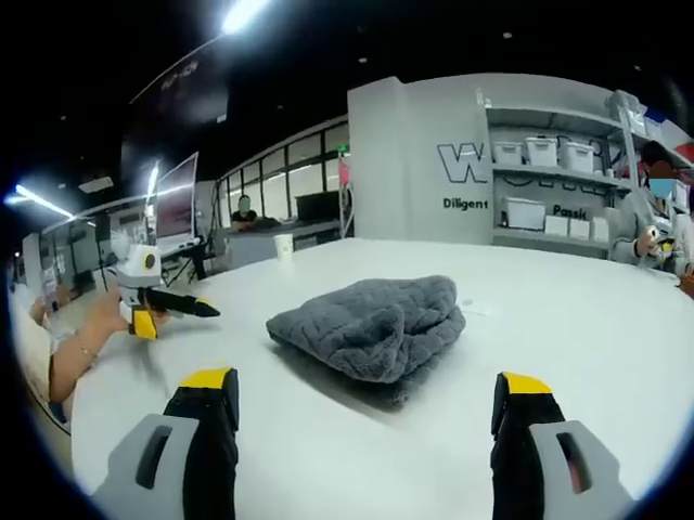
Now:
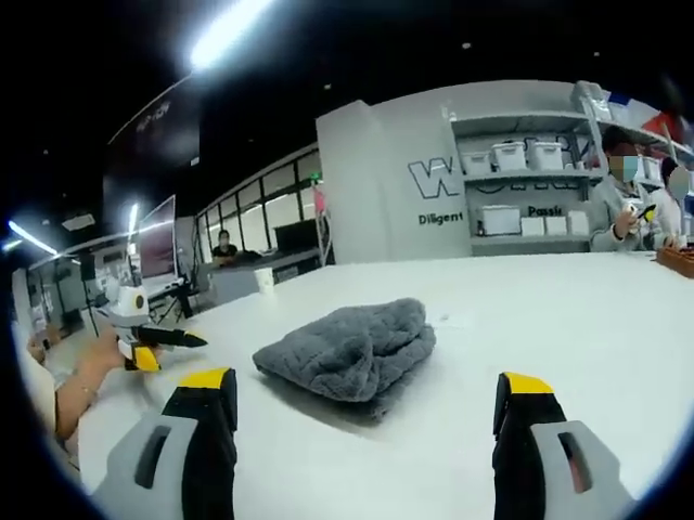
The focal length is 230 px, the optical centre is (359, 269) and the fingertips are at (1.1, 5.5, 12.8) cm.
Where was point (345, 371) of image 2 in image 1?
[371, 347]
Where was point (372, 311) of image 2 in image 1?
[398, 285]
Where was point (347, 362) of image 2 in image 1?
[375, 337]
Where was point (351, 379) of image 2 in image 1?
[379, 357]
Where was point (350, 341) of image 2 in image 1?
[379, 314]
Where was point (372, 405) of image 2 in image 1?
[396, 388]
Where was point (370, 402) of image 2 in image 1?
[394, 384]
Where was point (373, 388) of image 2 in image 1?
[401, 369]
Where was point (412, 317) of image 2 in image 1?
[443, 296]
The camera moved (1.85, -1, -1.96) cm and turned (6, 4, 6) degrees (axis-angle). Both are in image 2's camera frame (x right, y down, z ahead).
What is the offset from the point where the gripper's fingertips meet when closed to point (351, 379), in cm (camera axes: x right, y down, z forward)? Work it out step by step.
Match in image 1: (379, 357)
Lens distortion: too large to triangulate
Depth ≈ 18.3 cm
Right of the camera ≈ -0.7 cm
Down from the camera ≈ 9.6 cm
From the fingertips = (right, down, depth) - fingertips = (-0.7, 9.6, 18.3) - (1.1, 5.5, 12.8) = (-1.8, 4.1, 5.5) cm
Between the fingers? no
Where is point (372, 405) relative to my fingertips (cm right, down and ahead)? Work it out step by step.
Match in image 1: (396, 388)
Lens distortion: too large to triangulate
Depth ≈ 18.6 cm
Right of the camera ≈ 1.2 cm
Down from the camera ≈ 12.6 cm
From the fingertips = (right, down, depth) - fingertips = (1.2, 12.6, 18.6) - (1.1, 5.5, 12.8) = (0.1, 7.1, 5.8) cm
Between the fingers? no
